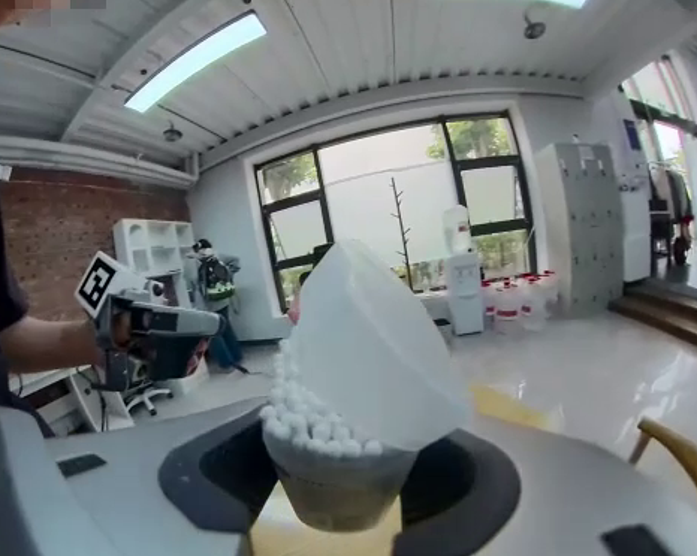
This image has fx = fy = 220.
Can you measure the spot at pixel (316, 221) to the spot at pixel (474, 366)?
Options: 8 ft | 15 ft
8 ft
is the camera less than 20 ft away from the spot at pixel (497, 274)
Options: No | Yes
Yes
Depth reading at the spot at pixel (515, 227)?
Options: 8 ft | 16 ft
8 ft
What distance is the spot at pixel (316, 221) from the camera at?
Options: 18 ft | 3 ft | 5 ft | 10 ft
10 ft
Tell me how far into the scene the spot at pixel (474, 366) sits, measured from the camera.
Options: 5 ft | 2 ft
5 ft
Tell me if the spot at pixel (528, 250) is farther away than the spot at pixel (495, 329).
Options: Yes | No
Yes
